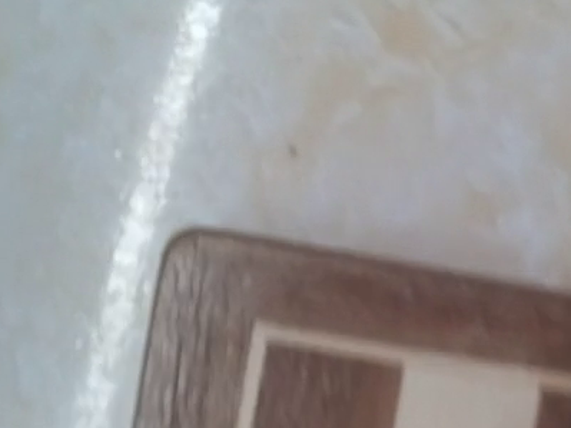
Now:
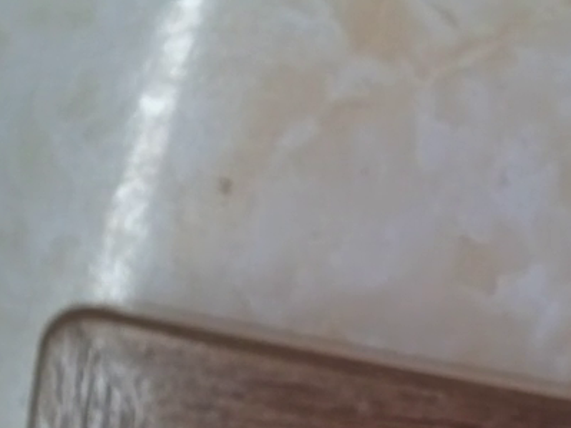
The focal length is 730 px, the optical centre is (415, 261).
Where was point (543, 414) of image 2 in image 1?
[536, 297]
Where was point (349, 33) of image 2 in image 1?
[383, 39]
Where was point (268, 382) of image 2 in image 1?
[337, 277]
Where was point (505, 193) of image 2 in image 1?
[501, 154]
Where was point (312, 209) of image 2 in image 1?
[358, 167]
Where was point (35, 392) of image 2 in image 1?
[156, 292]
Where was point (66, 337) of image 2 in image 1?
[183, 248]
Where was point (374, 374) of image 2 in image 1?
[413, 270]
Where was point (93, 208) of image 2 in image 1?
[188, 168]
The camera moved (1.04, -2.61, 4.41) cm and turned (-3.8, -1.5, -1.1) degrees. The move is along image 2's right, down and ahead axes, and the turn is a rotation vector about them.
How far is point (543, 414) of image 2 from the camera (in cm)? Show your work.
In image 1: (536, 297)
Lens distortion: small
With the camera's turn undone = (536, 297) rotated by (3.8, 1.5, 1.1) degrees = (555, 251)
Disparity in y = 251 - 414 = -163 px
Pixels from centre = 251 - 261 = -10 px
Depth = (focal length * move down - pixels from centre * move ahead) / disparity = (730 * (-2.61) - (-10) * 4.41) / (-163) = (-1905.3 - (-44.1)) / (-163) = -1861.2 / (-163) = 11.4 cm
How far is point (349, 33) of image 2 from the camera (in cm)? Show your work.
In image 1: (383, 39)
Lens distortion: small
With the camera's turn undone = (383, 39) rotated by (3.8, 1.5, 1.1) degrees = (406, -15)
Disparity in x = 406 - 349 = 57 px
Pixels from centre = 406 - 415 = -9 px
Depth = (focal length * move right - pixels from centre * move ahead) / disparity = (730 * 1.04 - (-9) * 4.41) / 57 = (759.2 - (-39.69)) / 57 = 798.89 / 57 = 14.0 cm
